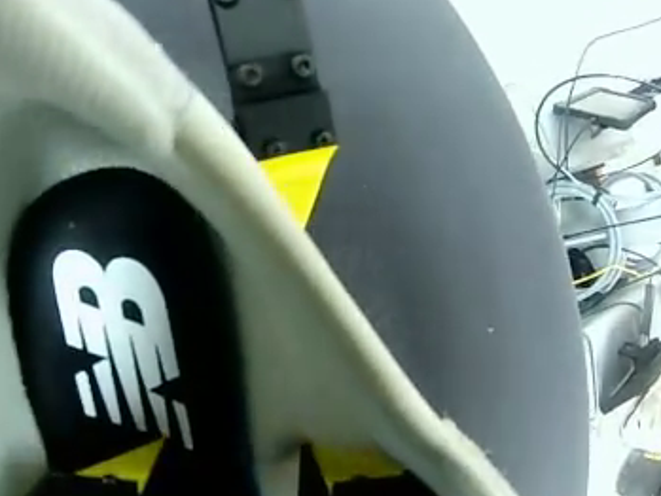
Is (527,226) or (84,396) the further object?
(527,226)

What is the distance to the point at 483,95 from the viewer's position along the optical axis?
0.175m

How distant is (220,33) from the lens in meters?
0.078

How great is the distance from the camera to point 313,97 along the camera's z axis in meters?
0.086

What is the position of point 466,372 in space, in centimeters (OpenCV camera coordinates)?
(5.7, 4.7, 15.1)

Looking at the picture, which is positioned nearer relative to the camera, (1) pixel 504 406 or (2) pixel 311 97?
(2) pixel 311 97

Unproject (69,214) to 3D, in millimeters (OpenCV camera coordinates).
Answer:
(-67, -11, 88)

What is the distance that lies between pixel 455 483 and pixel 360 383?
3.2 centimetres

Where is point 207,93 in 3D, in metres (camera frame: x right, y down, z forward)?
(-0.044, -0.060, 0.140)

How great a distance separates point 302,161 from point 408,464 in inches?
2.84

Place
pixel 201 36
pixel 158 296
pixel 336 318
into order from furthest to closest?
pixel 201 36, pixel 158 296, pixel 336 318

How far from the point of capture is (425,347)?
5.79 inches

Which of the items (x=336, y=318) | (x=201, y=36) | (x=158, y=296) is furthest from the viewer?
(x=201, y=36)

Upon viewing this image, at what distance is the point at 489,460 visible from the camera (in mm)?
149

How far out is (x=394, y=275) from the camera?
0.148m

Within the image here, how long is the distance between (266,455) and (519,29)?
1414 mm

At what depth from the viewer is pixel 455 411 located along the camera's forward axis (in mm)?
147

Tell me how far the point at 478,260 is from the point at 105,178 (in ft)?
0.456

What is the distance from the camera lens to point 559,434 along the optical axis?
0.163 meters

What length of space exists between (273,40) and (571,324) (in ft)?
0.586

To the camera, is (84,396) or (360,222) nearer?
(84,396)

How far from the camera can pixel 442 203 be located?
15.8 cm

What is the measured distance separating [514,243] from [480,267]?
2.4 centimetres
